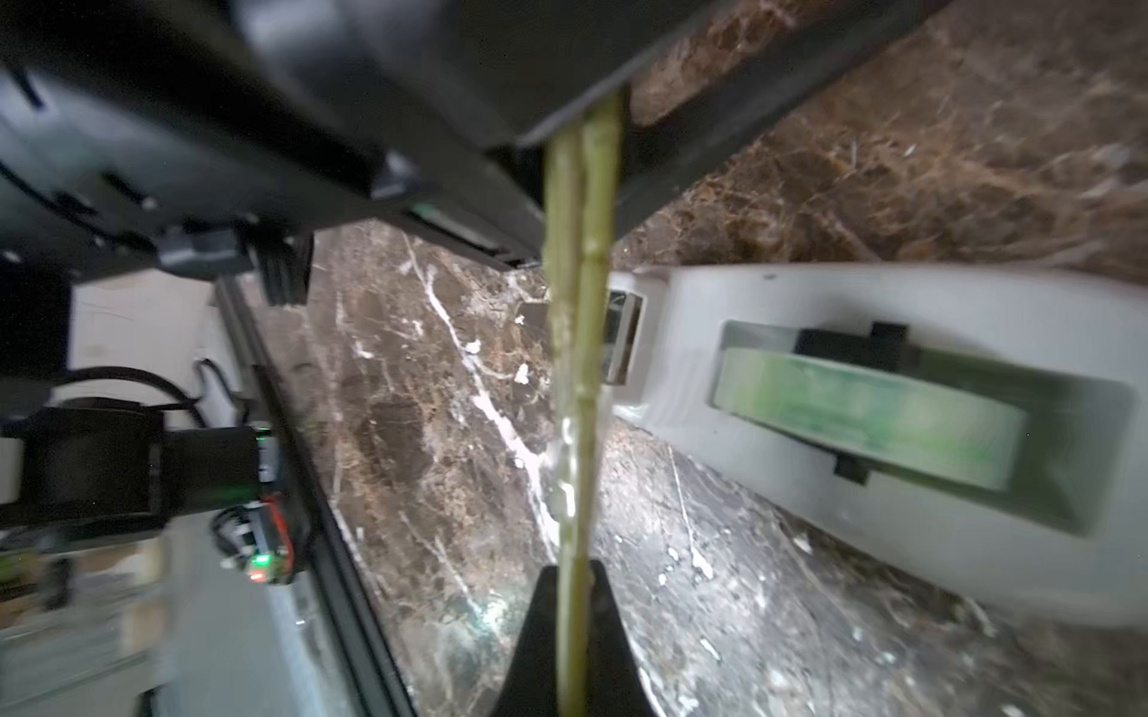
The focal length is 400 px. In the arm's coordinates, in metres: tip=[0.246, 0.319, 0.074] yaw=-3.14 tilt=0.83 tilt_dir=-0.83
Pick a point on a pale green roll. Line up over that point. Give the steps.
Pale green roll: pixel (950, 434)
Where the gripper would land: (678, 523)
Offset right in the image: about 0.069 m
Offset up in the image: about 0.036 m
Image right, in the arm's axes = (cos(yaw), sin(yaw)) = (cos(-3.14), sin(-3.14)) = (-1.000, -0.002)
Image up, in the arm's axes = (-sin(yaw), cos(yaw)) = (0.002, -1.000)
Move = offset right * image right + offset up * image up = 0.069 * (-1.000, -0.002) + 0.036 * (0.002, -1.000) = (-0.069, -0.036) m
New position = tip + move = (0.246, 0.319) + (-0.069, -0.036) = (0.177, 0.283) m
Distance to move = sqrt((-0.069)^2 + (-0.036)^2) = 0.078 m
Lined up before moving (within 0.02 m)? 0.078 >= 0.02, so no
